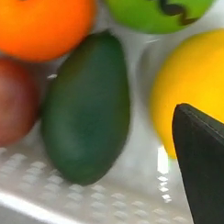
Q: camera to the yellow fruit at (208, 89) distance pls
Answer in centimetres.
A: The depth of the yellow fruit at (208, 89) is 21 centimeters.
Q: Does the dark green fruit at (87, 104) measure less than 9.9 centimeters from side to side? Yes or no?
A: Yes.
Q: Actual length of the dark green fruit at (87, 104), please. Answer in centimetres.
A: Tip to tip, the dark green fruit at (87, 104) measures about 9 centimeters.
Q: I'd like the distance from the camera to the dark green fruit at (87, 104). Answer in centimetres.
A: Seen from the camera, the dark green fruit at (87, 104) lies at a depth of 21 centimeters.
